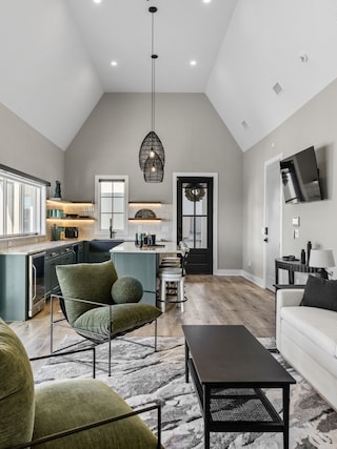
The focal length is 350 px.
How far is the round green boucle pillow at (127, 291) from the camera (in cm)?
329.7
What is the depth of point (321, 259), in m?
3.71
